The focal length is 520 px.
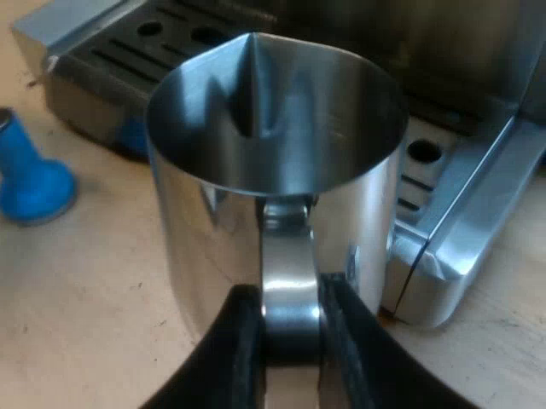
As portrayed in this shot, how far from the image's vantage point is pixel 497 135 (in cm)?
30.0

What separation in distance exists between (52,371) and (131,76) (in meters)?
0.196

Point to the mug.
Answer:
(273, 153)

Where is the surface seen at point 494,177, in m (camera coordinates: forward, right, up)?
(0.285, 0.116, 0.020)

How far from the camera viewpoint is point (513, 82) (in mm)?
301

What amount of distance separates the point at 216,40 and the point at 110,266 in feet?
0.589

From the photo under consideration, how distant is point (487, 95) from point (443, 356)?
0.157 m

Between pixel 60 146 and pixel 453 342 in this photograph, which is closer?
pixel 453 342

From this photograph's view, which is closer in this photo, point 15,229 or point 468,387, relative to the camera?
point 468,387

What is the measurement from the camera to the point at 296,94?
0.212m

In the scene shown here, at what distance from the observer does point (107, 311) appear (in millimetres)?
308

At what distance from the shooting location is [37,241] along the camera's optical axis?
1.125 ft

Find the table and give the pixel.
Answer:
(86, 290)

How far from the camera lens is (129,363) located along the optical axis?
0.286 meters

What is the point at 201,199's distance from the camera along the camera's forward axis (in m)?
0.145

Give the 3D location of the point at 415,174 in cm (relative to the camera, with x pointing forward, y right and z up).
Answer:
(28.7, 7.4, 2.2)

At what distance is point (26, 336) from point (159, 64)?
19.6cm

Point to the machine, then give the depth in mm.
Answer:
(461,221), 267 mm

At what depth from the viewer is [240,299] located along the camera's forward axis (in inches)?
3.95

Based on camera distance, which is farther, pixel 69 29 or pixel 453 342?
pixel 69 29
